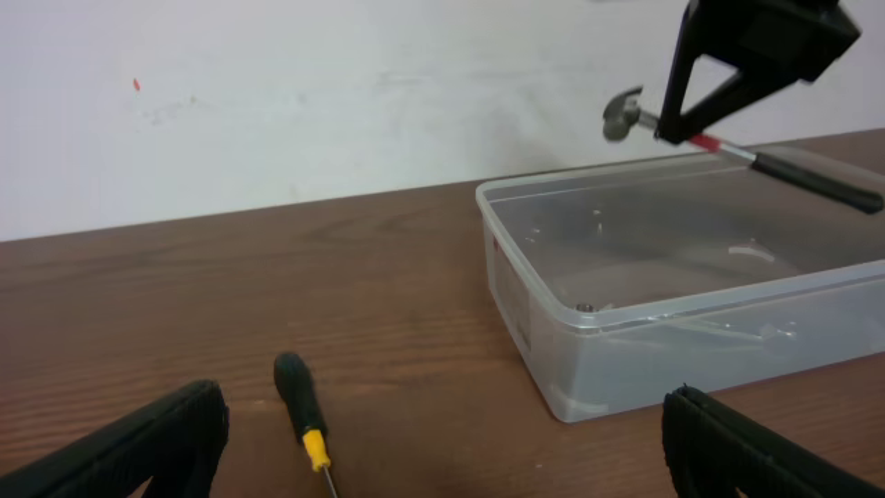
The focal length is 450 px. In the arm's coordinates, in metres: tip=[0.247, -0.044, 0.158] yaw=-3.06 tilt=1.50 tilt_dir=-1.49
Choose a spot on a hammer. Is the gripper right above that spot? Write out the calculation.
Hammer: at (625, 115)
Going straight down, the gripper lands: below the image
Error right in the image ≈ 0.123 m
Error up in the image ≈ 0.246 m
Image right, in the arm's axes = (cos(yaw), sin(yaw)) = (cos(-3.06), sin(-3.06)) = (-0.997, -0.082)
Image up, in the arm's axes = (-sin(yaw), cos(yaw)) = (0.082, -0.997)
Move = error right × image right + error up × image up = 0.123 × (-0.997, -0.082) + 0.246 × (0.082, -0.997) = (-0.102, -0.255) m
Target = tip + move = (0.247, -0.044) + (-0.102, -0.255) = (0.145, -0.299) m
Distance to move = √((-0.102)² + (-0.255)²) = 0.275 m
Lined up (within 0.02 m)? 0.275 ≥ 0.02, so no
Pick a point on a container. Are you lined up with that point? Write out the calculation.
Container: at (683, 274)
Going straight down, the gripper lands: below the image
Error right in the image ≈ 0.214 m
Error up in the image ≈ 0.281 m
Image right, in the arm's axes = (cos(yaw), sin(yaw)) = (cos(-3.06), sin(-3.06)) = (-0.997, -0.082)
Image up, in the arm's axes = (-sin(yaw), cos(yaw)) = (0.082, -0.997)
Move = error right × image right + error up × image up = 0.214 × (-0.997, -0.082) + 0.281 × (0.082, -0.997) = (-0.190, -0.298) m
Target = tip + move = (0.247, -0.044) + (-0.190, -0.298) = (0.057, -0.342) m
Distance to move = √((-0.190)² + (-0.298)²) = 0.353 m
Lined up (within 0.02 m)? 0.353 ≥ 0.02, so no
